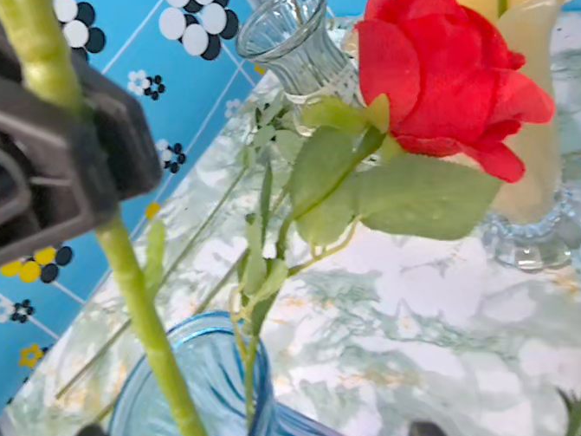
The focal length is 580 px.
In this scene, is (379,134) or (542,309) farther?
(542,309)

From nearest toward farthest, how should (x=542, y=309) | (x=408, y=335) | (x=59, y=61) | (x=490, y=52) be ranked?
(x=59, y=61) < (x=490, y=52) < (x=542, y=309) < (x=408, y=335)

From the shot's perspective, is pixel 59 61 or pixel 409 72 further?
pixel 409 72

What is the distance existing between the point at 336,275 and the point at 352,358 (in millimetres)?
84

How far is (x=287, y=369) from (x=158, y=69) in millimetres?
514

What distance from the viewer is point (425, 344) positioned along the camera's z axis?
507 mm

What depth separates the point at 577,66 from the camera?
59.3cm

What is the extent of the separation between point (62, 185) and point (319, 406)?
464 mm

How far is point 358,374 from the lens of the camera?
0.520m

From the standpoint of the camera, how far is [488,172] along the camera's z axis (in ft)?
0.727

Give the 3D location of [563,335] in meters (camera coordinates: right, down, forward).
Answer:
(0.196, 0.075, 0.458)

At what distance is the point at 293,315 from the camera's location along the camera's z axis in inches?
23.13

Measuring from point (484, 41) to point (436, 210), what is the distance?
0.207ft

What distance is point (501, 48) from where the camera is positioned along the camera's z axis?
206 millimetres

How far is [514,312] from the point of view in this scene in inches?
19.11

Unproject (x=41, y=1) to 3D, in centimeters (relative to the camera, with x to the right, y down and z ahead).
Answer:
(-3.4, -2.8, 7.4)

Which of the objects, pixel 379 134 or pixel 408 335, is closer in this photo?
pixel 379 134

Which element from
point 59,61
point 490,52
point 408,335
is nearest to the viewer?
point 59,61

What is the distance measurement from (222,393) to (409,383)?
0.664 feet

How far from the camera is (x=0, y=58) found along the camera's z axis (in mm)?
88

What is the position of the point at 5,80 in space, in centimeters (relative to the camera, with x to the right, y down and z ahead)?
(-4.5, -2.1, 8.7)

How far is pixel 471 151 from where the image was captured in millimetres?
216

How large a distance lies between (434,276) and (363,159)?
1.056 feet
